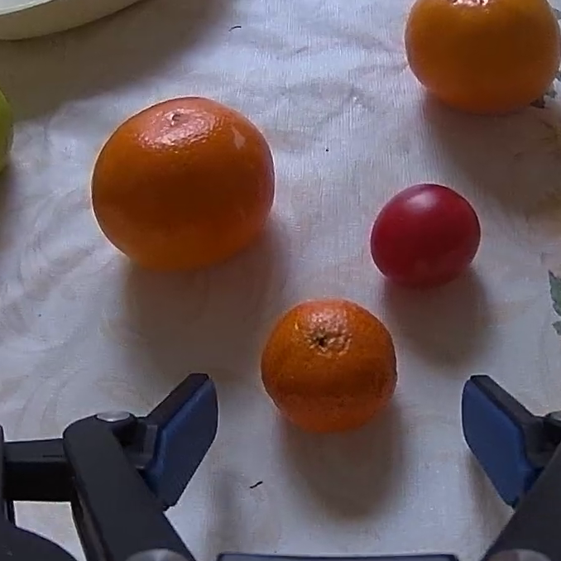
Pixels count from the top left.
> I'm about to grab the small red fruit at pixel (425, 230). How wide is it?
Approx. 31 millimeters
> Distance of the small red fruit at pixel (425, 230) relative to the orange at pixel (481, 32)?
Approx. 72 millimeters
